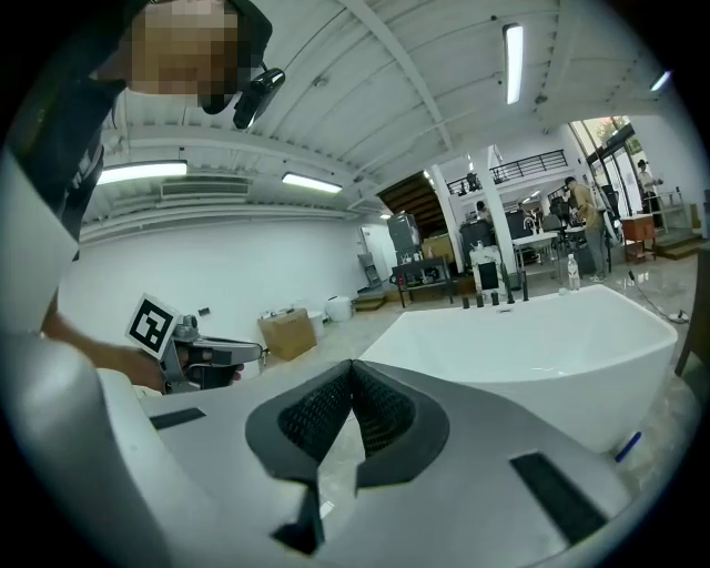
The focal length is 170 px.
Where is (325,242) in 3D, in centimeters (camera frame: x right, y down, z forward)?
(-77.5, -100.3, 416.5)

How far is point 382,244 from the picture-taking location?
6163mm

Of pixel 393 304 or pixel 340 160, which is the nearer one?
pixel 340 160

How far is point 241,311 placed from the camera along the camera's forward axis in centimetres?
251.7

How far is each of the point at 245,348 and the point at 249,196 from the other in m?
3.452

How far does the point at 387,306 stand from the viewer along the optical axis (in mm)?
3755

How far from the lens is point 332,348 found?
2.356 meters

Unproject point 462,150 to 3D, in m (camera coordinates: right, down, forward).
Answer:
(1.929, -2.396, 2.280)

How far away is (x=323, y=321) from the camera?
3.777 metres

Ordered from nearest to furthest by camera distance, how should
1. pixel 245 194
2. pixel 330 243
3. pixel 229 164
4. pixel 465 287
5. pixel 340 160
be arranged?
pixel 229 164
pixel 245 194
pixel 340 160
pixel 465 287
pixel 330 243

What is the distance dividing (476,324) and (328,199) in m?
3.869

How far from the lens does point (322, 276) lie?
3929 millimetres

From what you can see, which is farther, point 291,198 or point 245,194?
point 291,198

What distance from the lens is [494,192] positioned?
7.163ft

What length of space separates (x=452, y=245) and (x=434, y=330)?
261.6cm

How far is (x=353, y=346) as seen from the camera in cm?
226.0

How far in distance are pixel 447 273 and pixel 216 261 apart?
13.009ft

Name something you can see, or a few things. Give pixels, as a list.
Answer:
- bathtub (534, 333)
